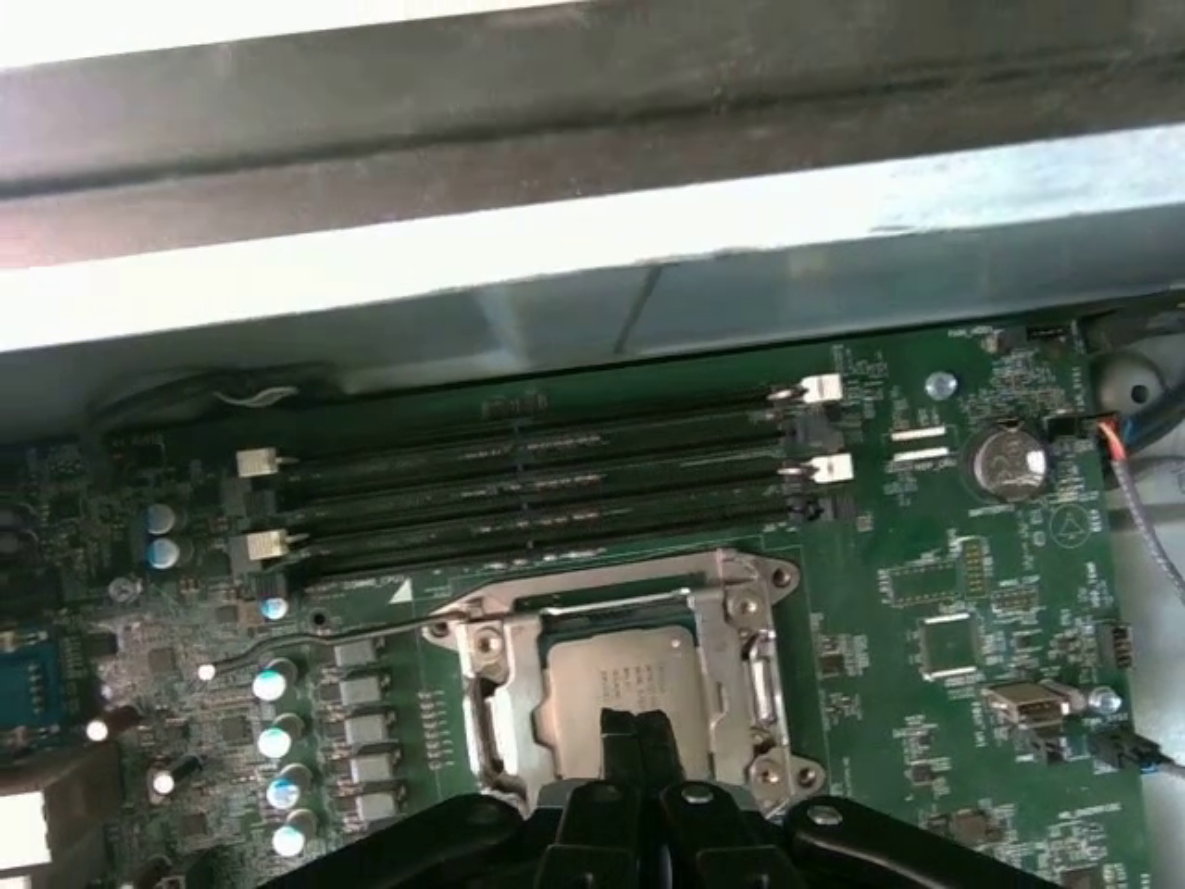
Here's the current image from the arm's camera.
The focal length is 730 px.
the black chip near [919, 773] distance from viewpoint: 8.0 inches
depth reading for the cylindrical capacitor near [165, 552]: 7.4 inches
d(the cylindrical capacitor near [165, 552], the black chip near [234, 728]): 2.0 inches
